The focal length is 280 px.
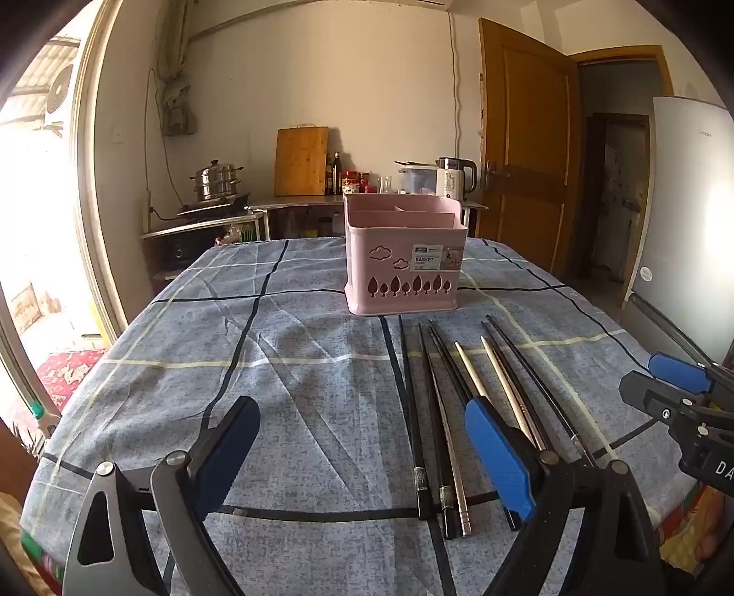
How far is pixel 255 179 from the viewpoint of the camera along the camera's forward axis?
1.493 metres

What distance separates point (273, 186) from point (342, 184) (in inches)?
17.08

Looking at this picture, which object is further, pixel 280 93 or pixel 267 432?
pixel 280 93

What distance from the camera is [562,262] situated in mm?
1595

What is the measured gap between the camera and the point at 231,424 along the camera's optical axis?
0.083m

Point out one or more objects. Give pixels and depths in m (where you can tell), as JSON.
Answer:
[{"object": "steamer pot", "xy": [216, 181], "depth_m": 1.196}, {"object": "fridge", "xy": [688, 220]}, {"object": "table", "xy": [183, 366], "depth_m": 0.253}, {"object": "pink divided basket", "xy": [404, 261], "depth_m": 0.327}, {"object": "wooden door", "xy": [527, 151], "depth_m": 1.204}]

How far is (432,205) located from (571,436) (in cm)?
34.3

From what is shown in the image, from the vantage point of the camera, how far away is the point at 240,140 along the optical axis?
1351 millimetres

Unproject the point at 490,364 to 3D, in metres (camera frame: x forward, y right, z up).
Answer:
(0.264, 0.129, -0.044)

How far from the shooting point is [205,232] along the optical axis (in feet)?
4.262

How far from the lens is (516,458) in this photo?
0.220 ft

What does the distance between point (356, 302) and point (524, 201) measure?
5.105 ft

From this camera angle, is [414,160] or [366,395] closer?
[366,395]

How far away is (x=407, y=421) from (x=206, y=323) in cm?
27.5

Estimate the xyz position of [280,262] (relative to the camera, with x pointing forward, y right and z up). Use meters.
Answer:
(0.517, -0.160, 0.114)

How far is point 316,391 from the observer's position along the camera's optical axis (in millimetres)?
235

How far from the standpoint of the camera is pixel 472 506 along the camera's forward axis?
0.467ft

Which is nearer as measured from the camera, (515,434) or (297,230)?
(515,434)
